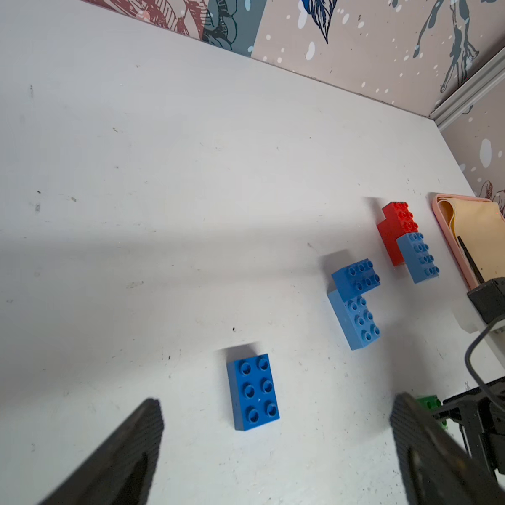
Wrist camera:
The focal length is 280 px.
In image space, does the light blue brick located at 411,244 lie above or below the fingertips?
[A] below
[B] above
B
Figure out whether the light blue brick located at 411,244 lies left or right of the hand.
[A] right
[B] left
A
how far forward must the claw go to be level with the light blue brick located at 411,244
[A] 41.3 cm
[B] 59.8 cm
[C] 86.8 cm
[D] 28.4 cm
D
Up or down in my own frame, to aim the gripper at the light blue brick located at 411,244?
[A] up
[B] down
B
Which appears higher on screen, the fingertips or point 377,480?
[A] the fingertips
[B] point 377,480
A
